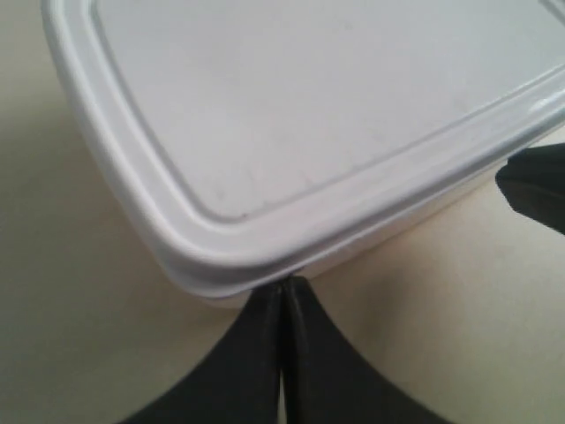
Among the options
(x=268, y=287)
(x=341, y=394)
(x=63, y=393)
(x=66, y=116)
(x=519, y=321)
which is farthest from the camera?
(x=66, y=116)

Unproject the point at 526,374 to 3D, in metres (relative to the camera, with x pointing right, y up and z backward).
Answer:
(0.091, -0.067, -0.162)

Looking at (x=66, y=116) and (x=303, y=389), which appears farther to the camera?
(x=66, y=116)

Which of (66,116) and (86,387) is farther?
(66,116)

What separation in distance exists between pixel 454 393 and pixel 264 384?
11.7 centimetres

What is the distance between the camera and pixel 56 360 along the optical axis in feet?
0.49

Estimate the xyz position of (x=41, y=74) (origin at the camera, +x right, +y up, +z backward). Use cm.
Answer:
(-11.2, 5.5, -20.4)

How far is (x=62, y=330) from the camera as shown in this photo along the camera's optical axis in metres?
0.15

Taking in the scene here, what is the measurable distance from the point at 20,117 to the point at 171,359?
4.94 inches

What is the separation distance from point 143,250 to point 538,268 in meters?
0.16

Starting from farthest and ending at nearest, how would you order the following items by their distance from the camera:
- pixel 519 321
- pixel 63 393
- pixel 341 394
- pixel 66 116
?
pixel 66 116 > pixel 519 321 > pixel 63 393 > pixel 341 394

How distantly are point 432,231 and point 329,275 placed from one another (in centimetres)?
5.0

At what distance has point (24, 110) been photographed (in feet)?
0.64

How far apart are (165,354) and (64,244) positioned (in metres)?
0.06

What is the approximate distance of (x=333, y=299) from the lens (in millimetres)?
168

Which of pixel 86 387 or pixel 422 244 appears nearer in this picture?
pixel 86 387

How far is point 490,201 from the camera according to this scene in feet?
0.64

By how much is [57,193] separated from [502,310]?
0.602ft

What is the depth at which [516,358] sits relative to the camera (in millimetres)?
164

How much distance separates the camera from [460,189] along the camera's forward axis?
193 mm

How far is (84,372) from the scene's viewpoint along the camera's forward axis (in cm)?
14.8

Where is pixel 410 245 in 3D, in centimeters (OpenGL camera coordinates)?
(5.4, -2.2, -18.2)

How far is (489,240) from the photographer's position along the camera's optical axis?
18.7 cm
